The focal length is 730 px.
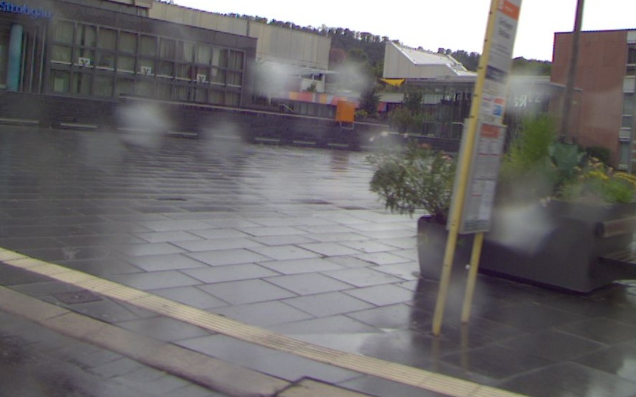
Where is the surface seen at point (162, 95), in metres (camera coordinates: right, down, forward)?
(-7.37, -4.73, 34.50)

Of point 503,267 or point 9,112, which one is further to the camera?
point 9,112

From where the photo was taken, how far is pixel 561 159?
25.6ft

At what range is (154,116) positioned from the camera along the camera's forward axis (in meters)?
27.2

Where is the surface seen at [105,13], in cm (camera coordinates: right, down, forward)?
(-931, -781, 3151)

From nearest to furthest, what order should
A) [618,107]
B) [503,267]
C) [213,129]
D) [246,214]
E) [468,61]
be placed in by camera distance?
[468,61] → [503,267] → [246,214] → [213,129] → [618,107]

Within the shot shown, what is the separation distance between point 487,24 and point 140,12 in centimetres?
3436

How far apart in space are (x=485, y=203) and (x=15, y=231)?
16.0 ft

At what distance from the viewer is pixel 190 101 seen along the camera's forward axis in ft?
115

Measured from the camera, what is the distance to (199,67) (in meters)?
35.3

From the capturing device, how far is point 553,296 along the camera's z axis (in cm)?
734

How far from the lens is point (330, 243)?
8752mm

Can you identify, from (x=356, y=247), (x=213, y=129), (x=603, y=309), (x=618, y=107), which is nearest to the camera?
(x=603, y=309)

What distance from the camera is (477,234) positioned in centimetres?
577

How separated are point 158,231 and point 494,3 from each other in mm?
4905

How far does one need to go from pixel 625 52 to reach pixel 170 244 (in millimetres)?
49369

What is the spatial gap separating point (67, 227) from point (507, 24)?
532 cm

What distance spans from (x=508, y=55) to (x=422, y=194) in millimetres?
2298

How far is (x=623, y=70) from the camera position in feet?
166

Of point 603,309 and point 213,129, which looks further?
point 213,129

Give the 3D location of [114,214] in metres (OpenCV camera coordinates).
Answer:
(-2.61, 0.19, 9.42)

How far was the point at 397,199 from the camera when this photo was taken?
740 centimetres

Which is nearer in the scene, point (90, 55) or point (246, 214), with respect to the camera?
point (246, 214)
